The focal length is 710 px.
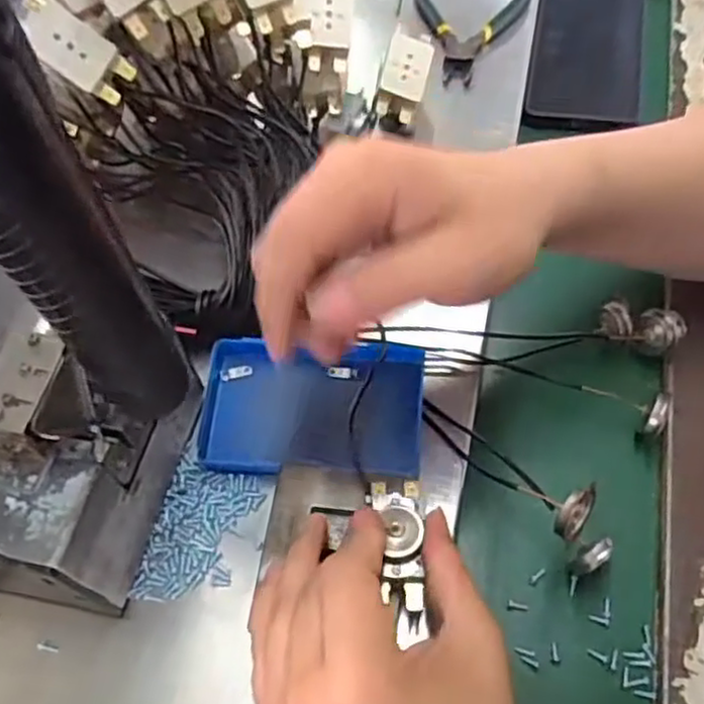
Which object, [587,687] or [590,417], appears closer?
[587,687]

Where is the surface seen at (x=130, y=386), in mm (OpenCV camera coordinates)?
(-84, 14, 272)

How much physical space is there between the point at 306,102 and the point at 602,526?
0.999ft

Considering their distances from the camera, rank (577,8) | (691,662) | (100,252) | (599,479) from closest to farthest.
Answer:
(100,252) < (691,662) < (599,479) < (577,8)

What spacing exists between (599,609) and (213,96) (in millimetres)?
364

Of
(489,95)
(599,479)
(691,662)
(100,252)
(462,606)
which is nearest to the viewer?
(100,252)

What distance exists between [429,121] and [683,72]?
0.666ft

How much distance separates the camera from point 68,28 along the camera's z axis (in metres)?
0.36

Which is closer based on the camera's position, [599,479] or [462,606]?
[462,606]

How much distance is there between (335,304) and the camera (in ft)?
0.81

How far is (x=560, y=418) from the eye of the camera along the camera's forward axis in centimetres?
39.5

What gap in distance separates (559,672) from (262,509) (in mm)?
163

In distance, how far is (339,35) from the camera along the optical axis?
42.8 centimetres

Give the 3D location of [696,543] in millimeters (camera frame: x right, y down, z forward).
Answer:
(173, 97, 346)

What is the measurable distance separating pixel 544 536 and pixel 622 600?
4.7 cm

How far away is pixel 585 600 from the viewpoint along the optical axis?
33.9 centimetres

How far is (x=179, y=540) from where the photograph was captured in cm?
34.7

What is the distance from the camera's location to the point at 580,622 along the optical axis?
0.33 meters

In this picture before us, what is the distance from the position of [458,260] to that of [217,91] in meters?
0.25

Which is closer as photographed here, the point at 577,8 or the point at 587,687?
the point at 587,687

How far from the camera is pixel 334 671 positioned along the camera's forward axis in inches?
8.93

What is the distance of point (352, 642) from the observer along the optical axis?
22.8 centimetres

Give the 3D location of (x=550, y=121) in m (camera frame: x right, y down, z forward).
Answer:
(0.141, -0.161, 0.516)
